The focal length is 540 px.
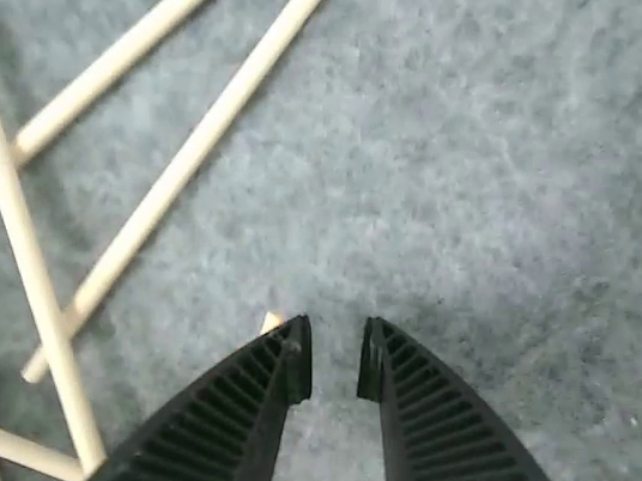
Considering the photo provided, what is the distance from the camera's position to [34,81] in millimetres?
157

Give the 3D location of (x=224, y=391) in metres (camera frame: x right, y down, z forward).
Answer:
(-0.019, 0.029, 0.106)

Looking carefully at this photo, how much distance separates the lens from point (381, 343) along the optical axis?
0.393 ft

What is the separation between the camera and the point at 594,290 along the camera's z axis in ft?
0.488

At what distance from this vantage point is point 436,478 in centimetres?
8.3

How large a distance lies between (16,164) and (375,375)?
0.366 ft

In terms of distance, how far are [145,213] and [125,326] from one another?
0.035 metres

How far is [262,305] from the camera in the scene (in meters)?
0.155

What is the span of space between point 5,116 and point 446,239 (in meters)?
0.130

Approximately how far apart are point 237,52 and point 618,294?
4.92 inches

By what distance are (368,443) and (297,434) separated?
0.80 inches

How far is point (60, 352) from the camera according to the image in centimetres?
14.3

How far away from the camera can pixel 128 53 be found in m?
0.149

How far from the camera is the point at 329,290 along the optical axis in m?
0.154

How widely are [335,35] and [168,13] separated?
0.148 ft

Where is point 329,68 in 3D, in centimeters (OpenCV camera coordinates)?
(0.3, -4.8, 15.1)

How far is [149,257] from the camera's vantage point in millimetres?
157

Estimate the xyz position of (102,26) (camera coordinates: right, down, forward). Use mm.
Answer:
(-61, -60, 155)
